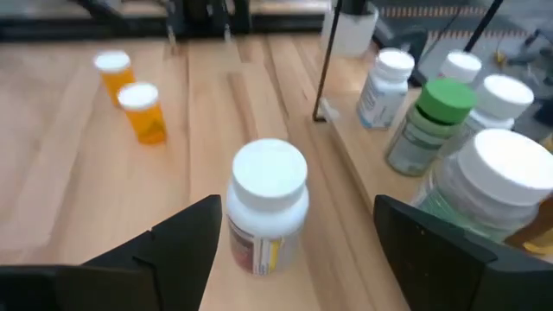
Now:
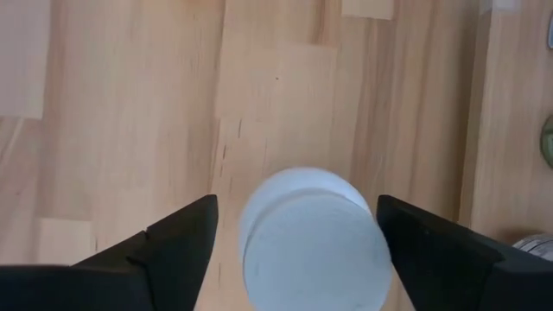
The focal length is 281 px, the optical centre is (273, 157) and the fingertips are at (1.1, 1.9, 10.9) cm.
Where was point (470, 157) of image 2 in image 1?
[357, 181]
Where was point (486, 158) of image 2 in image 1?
[364, 176]
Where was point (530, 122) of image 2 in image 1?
[376, 155]
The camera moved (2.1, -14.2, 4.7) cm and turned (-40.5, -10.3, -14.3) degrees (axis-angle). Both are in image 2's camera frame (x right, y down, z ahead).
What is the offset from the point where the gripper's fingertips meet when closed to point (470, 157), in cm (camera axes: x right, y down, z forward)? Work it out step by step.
Same point in image 1: (357, 181)
Lens distortion: small
Without the rotation = (357, 181) rotated by (40.5, 10.3, 14.3) degrees = (460, -12)
Disparity in y = -12 - 157 = -169 px
Pixels from centre = -12 - 157 = -169 px
Depth = (focal length × move down - pixels from centre × move ahead) / disparity = (281 × (-14.2) - (-169) × 4.7) / (-169) = (-3990.2 - (-794.3)) / (-169) = -3195.9 / (-169) = 18.9 cm
Right of the camera = (x - centre x) × depth / focal length = (470 - 273) × 18.9 / 281 = 13.3 cm
Down from the camera = (y - centre y) × depth / focal length = (157 - 157) × 18.9 / 281 = 0.0 cm
From the fingertips = (right, down, depth) - fingertips = (13.3, 0.0, 18.9) - (1.1, 1.9, 10.9) = (12.2, -1.9, 8.0) cm
Between the fingers? no
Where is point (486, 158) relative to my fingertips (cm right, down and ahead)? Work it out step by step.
Same point in image 1: (364, 176)
Lens distortion: small
Without the rotation = (364, 176) rotated by (40.5, 10.3, 14.3) degrees = (473, -17)
Disparity in y = -17 - 158 = -175 px
Pixels from centre = -17 - 157 = -174 px
Depth = (focal length × move down - pixels from centre × move ahead) / disparity = (281 × (-14.2) - (-174) × 4.7) / (-175) = (-3990.2 - (-817.8)) / (-175) = -3172.4 / (-175) = 18.1 cm
Right of the camera ≈ 13.9 cm
Down from the camera ≈ 0.1 cm
From the fingertips = (right, down, depth) - fingertips = (13.9, 0.1, 18.1) - (1.1, 1.9, 10.9) = (12.8, -1.8, 7.2) cm
Between the fingers? no
